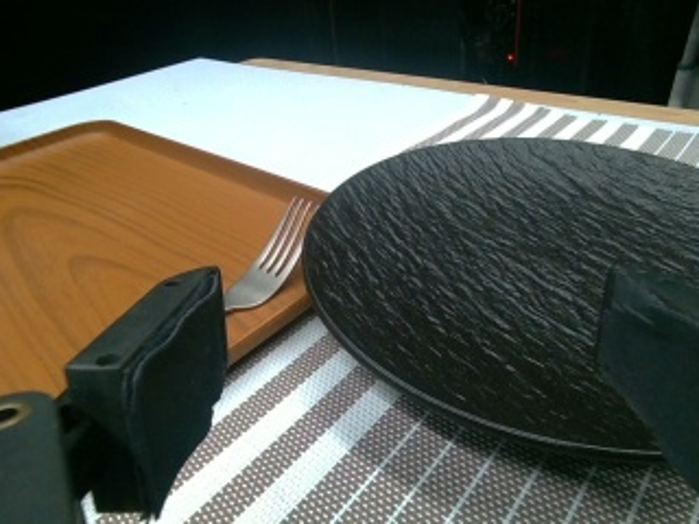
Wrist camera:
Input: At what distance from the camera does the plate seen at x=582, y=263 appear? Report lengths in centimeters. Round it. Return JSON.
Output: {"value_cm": 20}
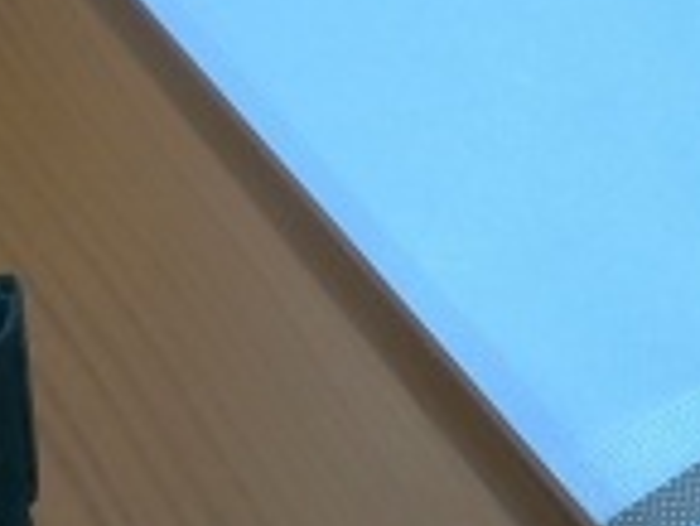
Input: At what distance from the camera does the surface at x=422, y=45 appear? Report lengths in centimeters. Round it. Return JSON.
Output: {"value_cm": 33}
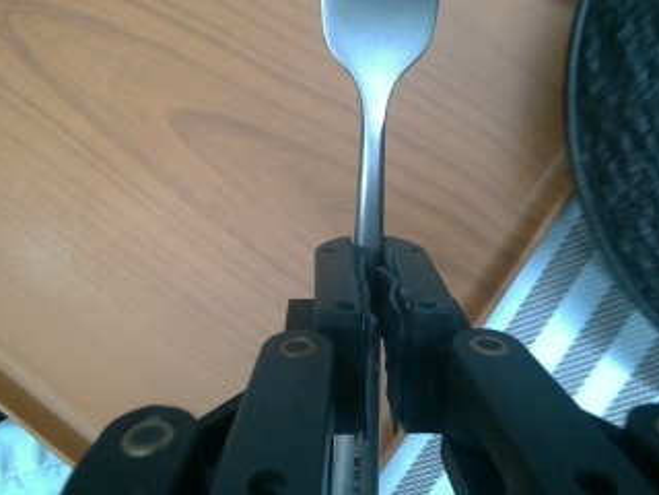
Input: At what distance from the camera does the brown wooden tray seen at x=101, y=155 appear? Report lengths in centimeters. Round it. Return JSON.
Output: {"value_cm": 20}
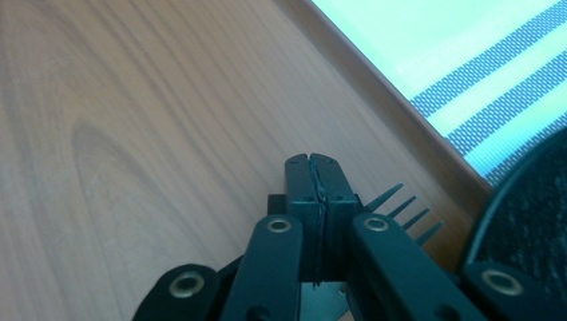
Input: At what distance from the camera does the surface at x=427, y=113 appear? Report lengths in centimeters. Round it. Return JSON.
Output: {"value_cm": 13}
